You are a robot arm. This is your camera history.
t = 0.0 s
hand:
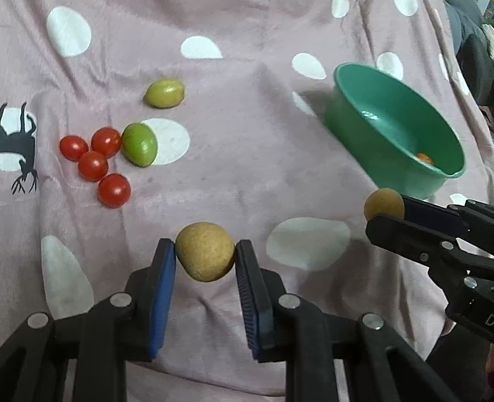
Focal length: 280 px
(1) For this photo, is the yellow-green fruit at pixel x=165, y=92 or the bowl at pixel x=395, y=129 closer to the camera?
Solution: the yellow-green fruit
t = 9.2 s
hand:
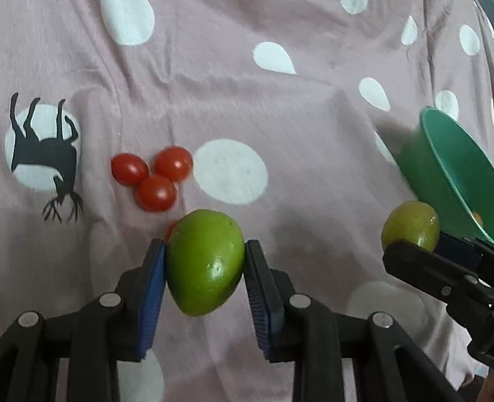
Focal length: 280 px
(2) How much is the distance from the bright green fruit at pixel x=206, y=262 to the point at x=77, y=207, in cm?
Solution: 13.6 centimetres
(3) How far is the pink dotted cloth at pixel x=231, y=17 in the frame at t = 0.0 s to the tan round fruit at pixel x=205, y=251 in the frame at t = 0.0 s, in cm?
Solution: 39.7 centimetres
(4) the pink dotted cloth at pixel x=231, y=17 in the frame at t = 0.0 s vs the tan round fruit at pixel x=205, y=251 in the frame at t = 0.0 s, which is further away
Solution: the pink dotted cloth
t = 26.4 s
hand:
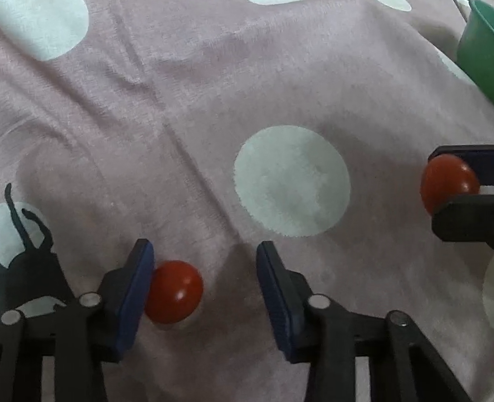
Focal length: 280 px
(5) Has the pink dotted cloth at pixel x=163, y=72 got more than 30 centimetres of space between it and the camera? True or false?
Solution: false
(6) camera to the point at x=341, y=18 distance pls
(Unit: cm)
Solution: 19.2 centimetres
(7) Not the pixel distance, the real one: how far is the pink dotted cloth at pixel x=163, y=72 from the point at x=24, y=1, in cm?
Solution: 10.3 centimetres
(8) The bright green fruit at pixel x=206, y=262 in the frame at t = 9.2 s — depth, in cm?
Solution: 10.3 centimetres
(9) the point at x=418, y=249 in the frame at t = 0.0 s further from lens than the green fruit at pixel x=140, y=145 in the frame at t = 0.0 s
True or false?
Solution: false
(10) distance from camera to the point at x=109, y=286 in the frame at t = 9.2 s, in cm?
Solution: 13.7 centimetres
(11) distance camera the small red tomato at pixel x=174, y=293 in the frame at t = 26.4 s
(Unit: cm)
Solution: 10.7 centimetres
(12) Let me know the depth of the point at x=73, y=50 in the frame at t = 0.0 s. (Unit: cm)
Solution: 24.4 centimetres
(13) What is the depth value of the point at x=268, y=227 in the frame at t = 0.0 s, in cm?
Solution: 24.2 centimetres
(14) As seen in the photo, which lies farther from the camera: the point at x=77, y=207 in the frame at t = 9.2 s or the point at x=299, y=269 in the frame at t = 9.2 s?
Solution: the point at x=299, y=269 in the frame at t = 9.2 s
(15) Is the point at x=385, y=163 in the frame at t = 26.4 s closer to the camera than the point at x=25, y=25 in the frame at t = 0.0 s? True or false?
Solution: true
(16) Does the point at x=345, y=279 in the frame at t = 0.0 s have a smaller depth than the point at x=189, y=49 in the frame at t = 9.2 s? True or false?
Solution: true
